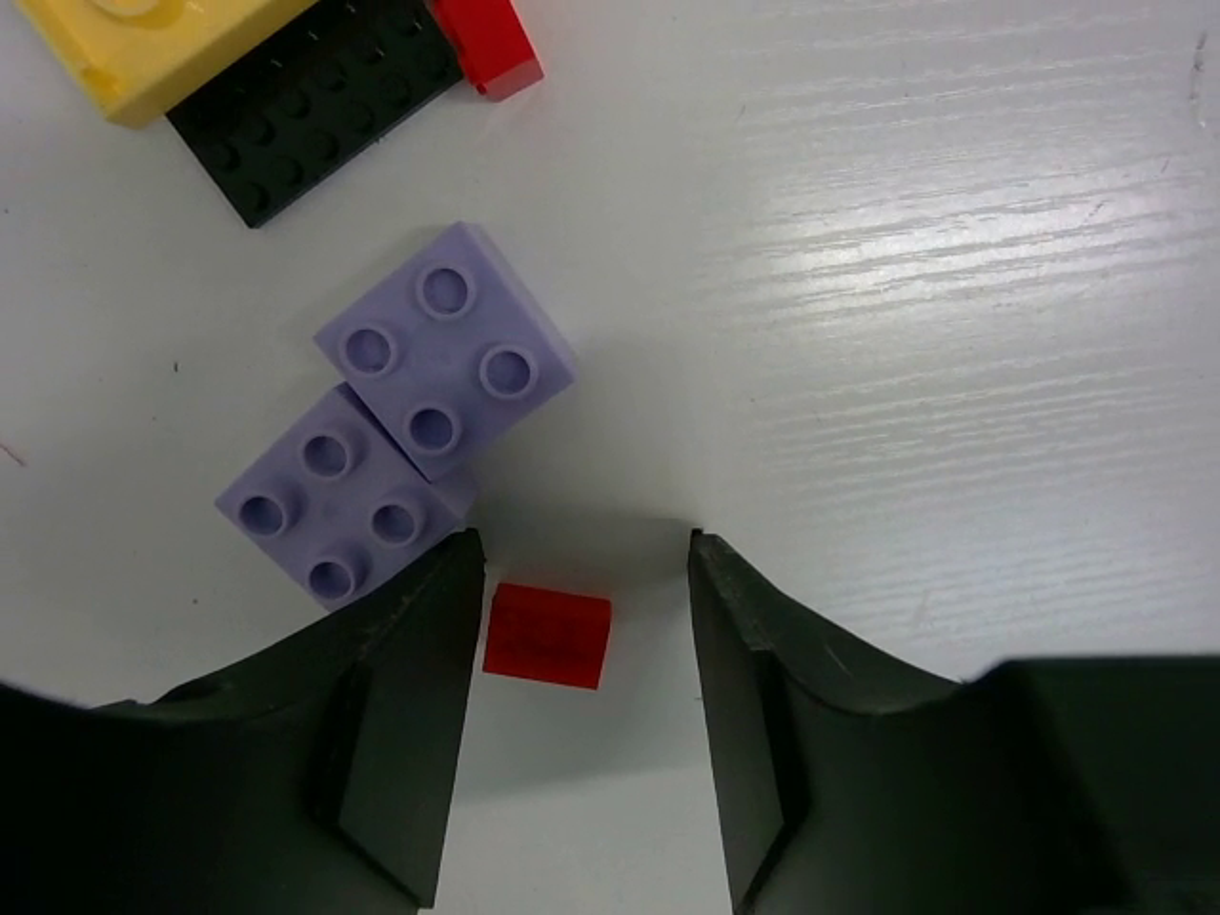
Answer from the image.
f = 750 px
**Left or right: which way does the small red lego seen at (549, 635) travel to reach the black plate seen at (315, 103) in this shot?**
left

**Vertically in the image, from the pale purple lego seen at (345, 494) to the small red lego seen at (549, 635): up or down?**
down

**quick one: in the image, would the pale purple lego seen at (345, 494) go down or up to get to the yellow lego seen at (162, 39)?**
up

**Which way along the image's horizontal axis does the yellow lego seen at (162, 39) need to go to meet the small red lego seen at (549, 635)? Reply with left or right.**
right

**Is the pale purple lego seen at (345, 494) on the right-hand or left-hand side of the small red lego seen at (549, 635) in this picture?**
left

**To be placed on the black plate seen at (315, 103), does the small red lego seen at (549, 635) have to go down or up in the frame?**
up

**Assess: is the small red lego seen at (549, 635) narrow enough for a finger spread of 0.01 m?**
no

